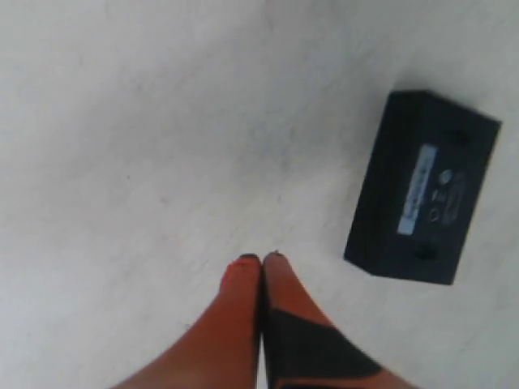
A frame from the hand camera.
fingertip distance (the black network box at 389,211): 8.6 cm.
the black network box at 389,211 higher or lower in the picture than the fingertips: Higher.
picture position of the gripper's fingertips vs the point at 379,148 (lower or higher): Lower.
